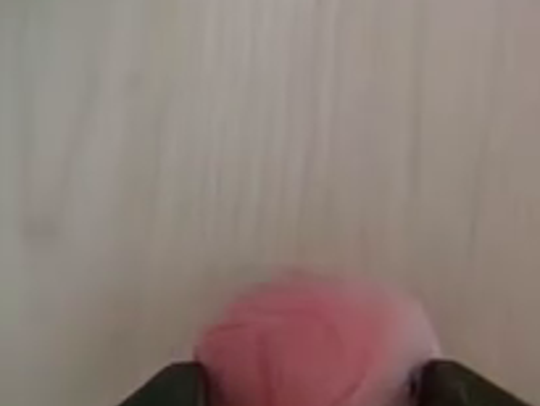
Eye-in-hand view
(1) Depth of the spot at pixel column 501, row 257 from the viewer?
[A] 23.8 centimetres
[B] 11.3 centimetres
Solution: [B] 11.3 centimetres
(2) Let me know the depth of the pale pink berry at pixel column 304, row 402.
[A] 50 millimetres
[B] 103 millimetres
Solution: [B] 103 millimetres
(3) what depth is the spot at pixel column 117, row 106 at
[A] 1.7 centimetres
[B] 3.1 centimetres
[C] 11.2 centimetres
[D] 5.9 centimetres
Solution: [C] 11.2 centimetres
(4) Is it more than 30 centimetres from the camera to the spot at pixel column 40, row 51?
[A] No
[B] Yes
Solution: [A] No
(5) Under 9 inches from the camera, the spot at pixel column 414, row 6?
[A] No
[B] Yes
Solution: [B] Yes
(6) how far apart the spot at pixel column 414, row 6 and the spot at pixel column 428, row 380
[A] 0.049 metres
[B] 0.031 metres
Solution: [A] 0.049 metres
